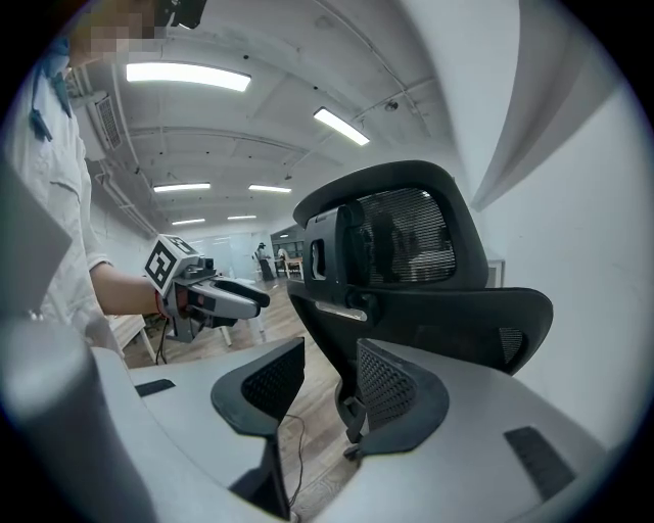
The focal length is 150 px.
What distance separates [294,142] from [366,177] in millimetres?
4042

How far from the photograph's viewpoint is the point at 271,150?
3.232 m

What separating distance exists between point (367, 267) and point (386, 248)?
4.0cm

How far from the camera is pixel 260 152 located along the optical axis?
320.2cm

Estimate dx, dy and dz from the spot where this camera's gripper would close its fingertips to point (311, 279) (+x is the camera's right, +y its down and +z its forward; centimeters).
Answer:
(-1.6, -2.7, 10.6)

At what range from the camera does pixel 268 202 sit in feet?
19.385

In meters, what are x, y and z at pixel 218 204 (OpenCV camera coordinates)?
(-4.406, -2.254, 5.257)

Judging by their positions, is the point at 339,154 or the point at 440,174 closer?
the point at 440,174

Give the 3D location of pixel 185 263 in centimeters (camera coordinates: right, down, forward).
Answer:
(-22.5, 0.4, 19.3)

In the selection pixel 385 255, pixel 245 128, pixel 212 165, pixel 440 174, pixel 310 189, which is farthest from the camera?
pixel 310 189

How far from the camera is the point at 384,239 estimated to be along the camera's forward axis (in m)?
0.214

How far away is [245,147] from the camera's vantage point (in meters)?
2.890

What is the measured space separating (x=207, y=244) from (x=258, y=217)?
2.203 metres

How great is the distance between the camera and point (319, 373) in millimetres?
1137

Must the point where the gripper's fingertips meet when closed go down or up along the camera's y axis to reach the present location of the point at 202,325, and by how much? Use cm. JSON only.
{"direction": "down", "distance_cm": 4.5}

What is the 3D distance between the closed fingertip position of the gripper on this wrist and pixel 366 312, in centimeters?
9.7

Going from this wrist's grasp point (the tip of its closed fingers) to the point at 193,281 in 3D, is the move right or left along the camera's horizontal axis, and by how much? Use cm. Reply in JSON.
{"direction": "left", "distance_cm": 18.9}

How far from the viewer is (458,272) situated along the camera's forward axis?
165mm

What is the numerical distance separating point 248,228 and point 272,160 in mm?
2907

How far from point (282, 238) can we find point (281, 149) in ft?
10.197

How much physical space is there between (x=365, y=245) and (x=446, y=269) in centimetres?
11.8

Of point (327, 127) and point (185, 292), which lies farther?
point (327, 127)

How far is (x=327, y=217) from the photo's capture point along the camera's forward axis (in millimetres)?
201

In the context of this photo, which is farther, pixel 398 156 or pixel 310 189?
pixel 310 189

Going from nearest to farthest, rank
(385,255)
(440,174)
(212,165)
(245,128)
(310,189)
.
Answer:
(440,174) < (385,255) < (245,128) < (212,165) < (310,189)

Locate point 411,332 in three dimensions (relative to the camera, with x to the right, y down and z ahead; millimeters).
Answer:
(113, 97, 183)

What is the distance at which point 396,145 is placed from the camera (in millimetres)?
3205
